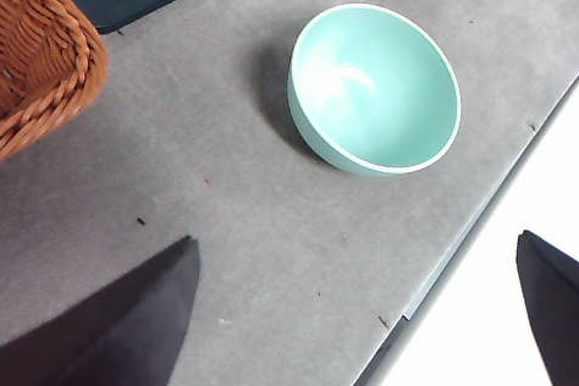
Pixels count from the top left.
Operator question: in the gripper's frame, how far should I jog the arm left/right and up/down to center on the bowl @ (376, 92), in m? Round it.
right: 0.01 meters, down: 0.06 meters
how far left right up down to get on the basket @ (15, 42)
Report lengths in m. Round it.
left: 0.18 meters, up: 0.00 meters
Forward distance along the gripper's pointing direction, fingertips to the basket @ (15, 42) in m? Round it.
0.18 meters
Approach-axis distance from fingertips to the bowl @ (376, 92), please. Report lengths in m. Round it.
0.29 meters
